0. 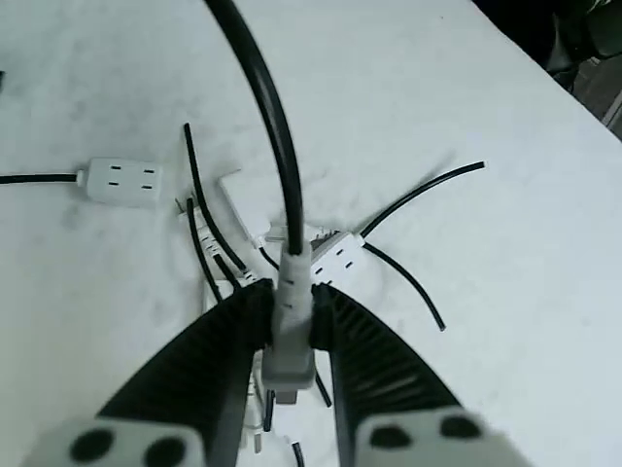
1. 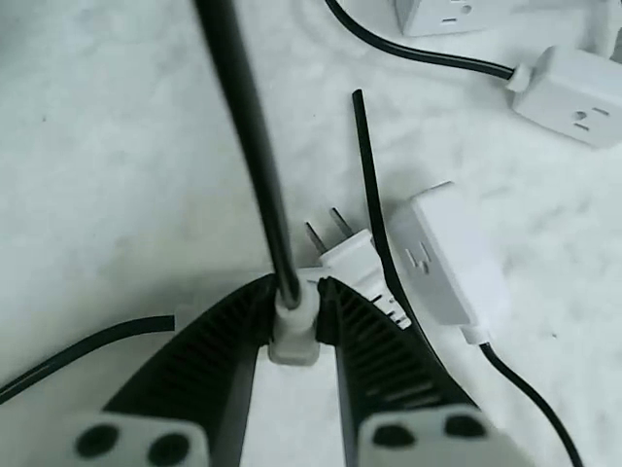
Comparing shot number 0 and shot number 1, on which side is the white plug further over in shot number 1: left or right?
right
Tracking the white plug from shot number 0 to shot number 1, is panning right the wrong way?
no
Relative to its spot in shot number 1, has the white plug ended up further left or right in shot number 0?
left
